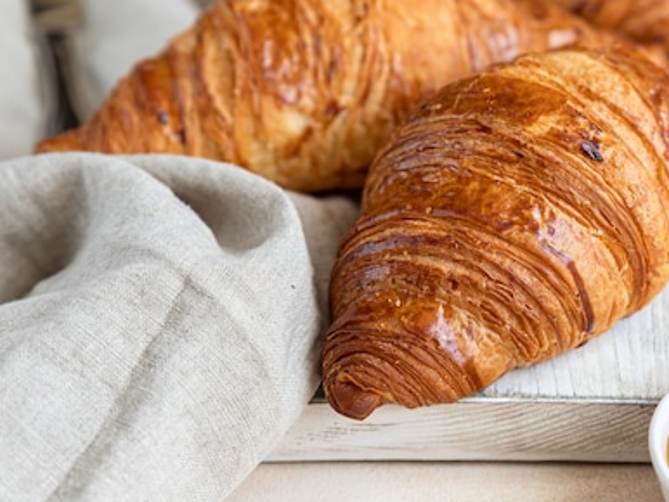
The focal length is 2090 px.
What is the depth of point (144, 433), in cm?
50.5
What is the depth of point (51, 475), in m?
0.49
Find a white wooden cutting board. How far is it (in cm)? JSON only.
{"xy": [543, 399], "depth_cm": 54.1}
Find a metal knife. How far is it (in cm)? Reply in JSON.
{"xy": [52, 30], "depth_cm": 74.0}
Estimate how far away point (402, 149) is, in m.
0.56
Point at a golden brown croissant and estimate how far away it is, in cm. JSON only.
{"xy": [319, 68], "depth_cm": 60.1}
